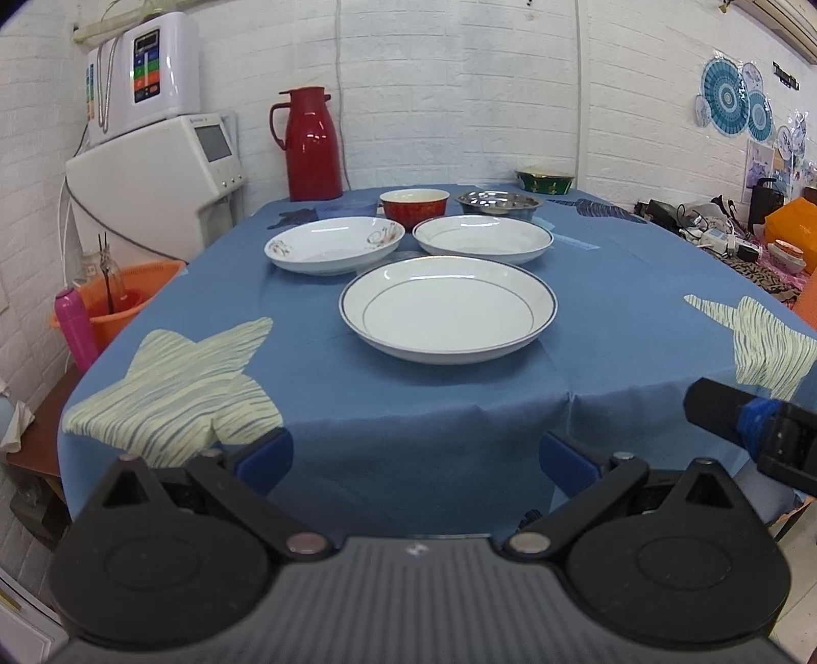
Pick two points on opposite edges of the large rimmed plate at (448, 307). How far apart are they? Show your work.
Actual size ≈ 17.4 cm
Edge pixels: (339, 310), (557, 310)
Size in pixels = 557 - 339 = 218 px
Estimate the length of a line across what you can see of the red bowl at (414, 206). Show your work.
Actual size ≈ 9.5 cm
Edge pixels: (382, 210), (445, 210)
Size in pixels = 445 - 382 = 63 px
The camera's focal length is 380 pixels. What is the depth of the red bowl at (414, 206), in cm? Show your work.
Distance from the camera = focal length × actual size / size in pixels = 380 × 9.5 / 63 = 57.3 cm
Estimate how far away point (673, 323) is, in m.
0.323
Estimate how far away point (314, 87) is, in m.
0.744
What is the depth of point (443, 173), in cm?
98.2
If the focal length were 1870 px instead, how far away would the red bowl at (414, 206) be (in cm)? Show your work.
Distance from the camera = focal length × actual size / size in pixels = 1870 × 9.5 / 63 = 282.0 cm
